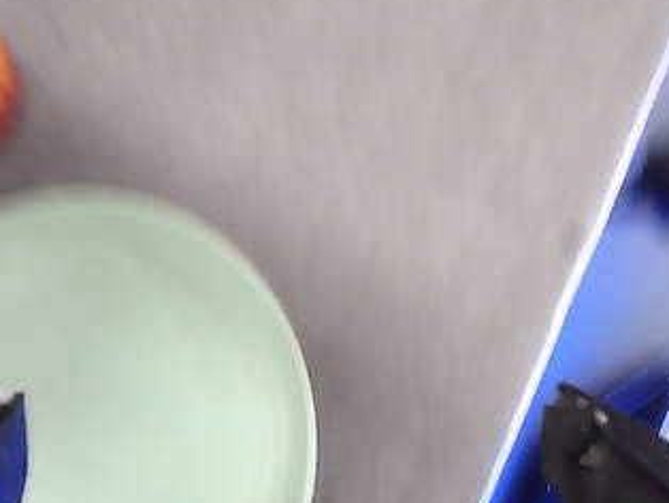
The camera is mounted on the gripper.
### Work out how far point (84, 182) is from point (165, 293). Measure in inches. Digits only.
2.7

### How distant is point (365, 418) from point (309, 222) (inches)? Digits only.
3.4

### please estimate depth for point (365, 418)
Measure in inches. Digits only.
15.4

